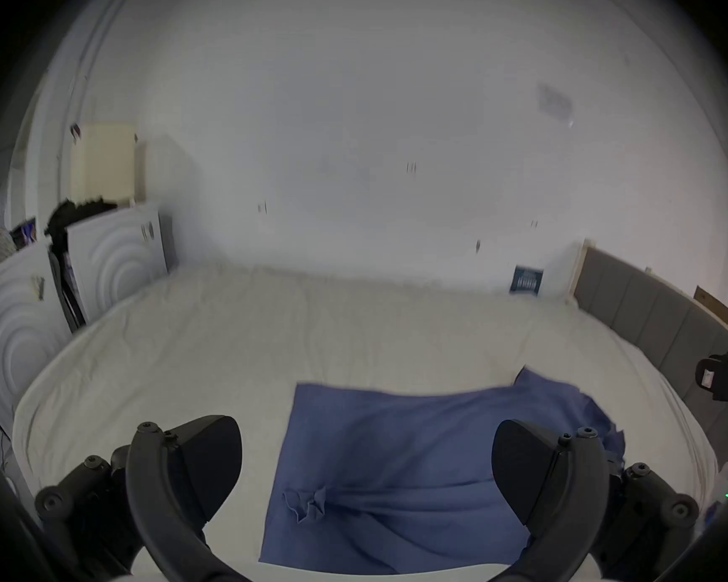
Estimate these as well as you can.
> Do you have the shirt in sight? Return a boolean.
true
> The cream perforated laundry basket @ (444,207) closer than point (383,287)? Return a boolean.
No cream perforated laundry basket in view, so I can't say.
